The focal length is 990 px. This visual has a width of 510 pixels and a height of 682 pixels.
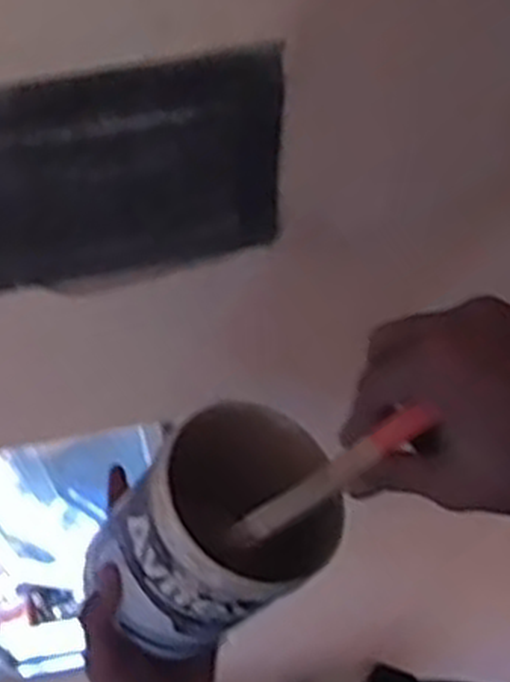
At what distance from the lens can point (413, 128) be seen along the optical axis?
25.49 inches

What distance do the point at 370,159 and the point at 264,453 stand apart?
0.23m

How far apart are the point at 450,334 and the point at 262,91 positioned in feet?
0.65

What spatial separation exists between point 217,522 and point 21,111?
0.24 m

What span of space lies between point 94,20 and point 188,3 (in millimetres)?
44

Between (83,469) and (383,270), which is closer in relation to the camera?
(383,270)

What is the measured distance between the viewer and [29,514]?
7.605ft

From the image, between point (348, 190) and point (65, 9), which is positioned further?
point (348, 190)

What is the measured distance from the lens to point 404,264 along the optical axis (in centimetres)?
69.2

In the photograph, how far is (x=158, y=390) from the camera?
2.918 feet

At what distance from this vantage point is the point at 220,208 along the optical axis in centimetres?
63.0

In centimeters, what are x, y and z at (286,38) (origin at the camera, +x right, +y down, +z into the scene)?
(1.6, -15.1, 51.0)

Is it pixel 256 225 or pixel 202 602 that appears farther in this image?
pixel 256 225

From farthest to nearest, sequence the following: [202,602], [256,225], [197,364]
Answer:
[197,364] → [256,225] → [202,602]

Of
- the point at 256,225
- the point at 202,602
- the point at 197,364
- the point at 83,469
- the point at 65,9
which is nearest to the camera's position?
the point at 65,9

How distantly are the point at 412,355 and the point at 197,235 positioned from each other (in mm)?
257

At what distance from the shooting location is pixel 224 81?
0.52 meters

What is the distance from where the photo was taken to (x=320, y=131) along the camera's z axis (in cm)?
66.7

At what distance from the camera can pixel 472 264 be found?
0.68 meters

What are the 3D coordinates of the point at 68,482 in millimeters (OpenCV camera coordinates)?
(-418, 318, 2205)

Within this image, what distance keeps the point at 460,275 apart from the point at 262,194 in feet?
0.50

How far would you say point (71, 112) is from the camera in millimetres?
519

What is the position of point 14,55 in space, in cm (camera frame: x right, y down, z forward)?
(-11.4, -13.4, 47.4)
